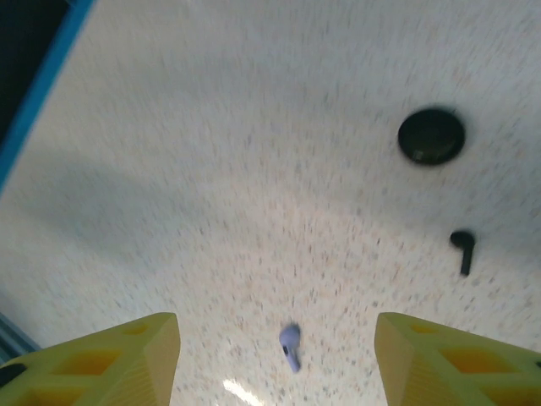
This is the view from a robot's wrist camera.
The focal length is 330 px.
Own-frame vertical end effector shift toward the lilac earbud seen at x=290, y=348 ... Down
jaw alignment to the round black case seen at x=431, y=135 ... Right 120mm / up 9mm
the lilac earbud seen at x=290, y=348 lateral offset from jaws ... Right 13mm
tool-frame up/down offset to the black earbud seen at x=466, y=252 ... Down 59mm
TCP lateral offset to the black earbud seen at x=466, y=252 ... Right 135mm
